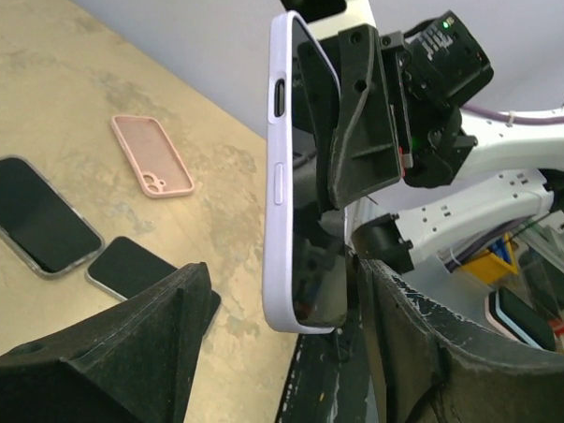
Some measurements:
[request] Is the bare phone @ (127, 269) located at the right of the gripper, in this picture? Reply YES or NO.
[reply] NO.
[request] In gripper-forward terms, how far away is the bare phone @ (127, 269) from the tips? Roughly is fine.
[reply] 6 inches.
